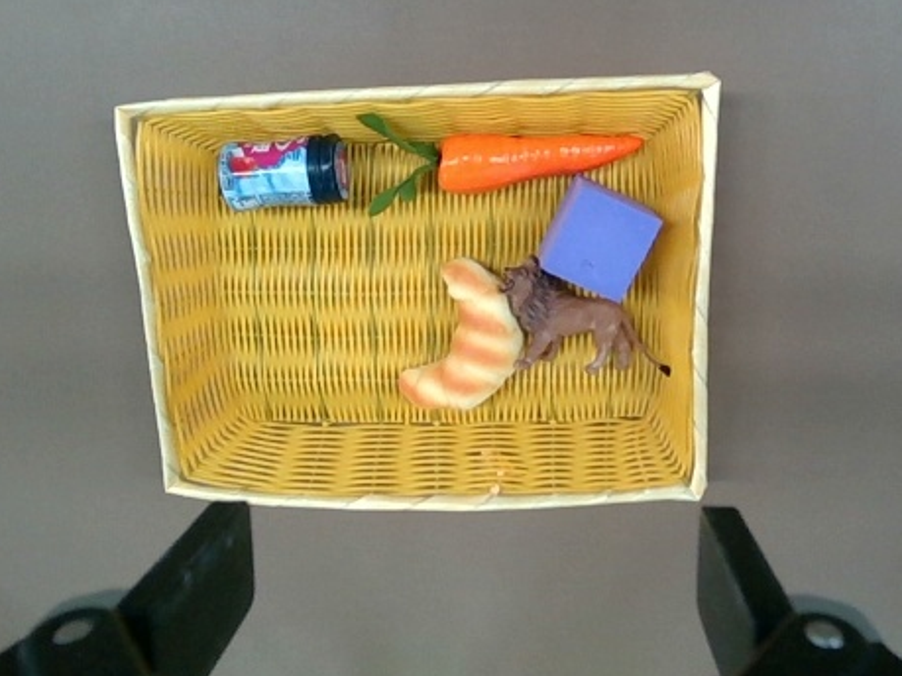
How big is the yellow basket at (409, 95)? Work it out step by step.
Real size ≈ 37.9 cm
Edges: (143, 309), (708, 288)
Apparent size = √((708 − 143)² + (309 − 288)²) = 565 px
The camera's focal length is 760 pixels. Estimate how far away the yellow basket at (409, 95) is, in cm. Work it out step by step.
Distance = focal length × real size ÷ apparent size = 760 × 37.9 ÷ 565 = 51.0 cm
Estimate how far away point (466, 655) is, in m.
0.62
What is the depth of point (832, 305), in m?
0.56
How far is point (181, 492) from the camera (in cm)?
54.5
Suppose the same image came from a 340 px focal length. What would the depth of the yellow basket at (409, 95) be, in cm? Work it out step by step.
Distance = focal length × real size ÷ apparent size = 340 × 37.9 ÷ 565 = 22.8 cm
